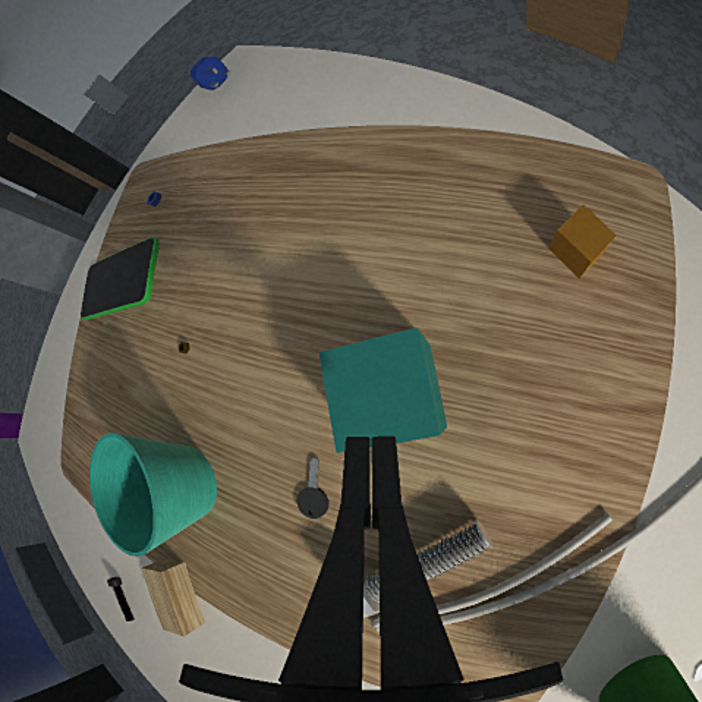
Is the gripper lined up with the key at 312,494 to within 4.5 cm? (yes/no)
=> no
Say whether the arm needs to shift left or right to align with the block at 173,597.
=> left
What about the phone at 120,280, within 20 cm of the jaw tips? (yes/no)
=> no
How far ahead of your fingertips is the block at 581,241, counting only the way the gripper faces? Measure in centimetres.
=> 8.0 cm
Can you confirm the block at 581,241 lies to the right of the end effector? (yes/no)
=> yes
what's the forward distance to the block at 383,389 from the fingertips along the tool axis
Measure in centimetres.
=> 4.1 cm
